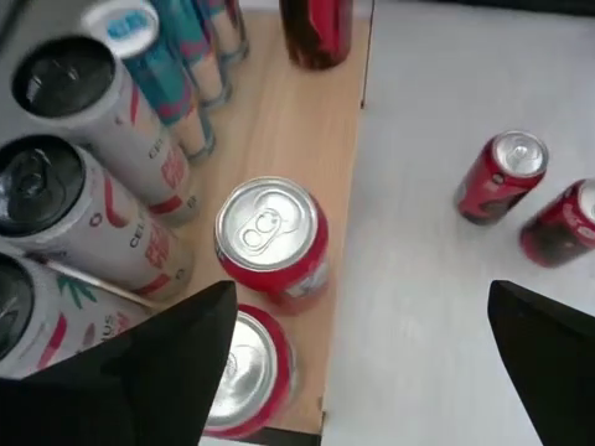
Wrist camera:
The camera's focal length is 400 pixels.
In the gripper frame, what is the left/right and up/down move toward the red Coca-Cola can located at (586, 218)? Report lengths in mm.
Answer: 232 millimeters to the right, then 62 millimeters down.
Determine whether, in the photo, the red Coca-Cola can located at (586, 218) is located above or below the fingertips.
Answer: Above.
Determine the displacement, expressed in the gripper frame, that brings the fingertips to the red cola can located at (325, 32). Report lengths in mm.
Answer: 8 millimeters to the left, then 96 millimeters up, then 288 millimeters forward.
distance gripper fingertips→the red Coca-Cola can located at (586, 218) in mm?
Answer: 347 millimeters.
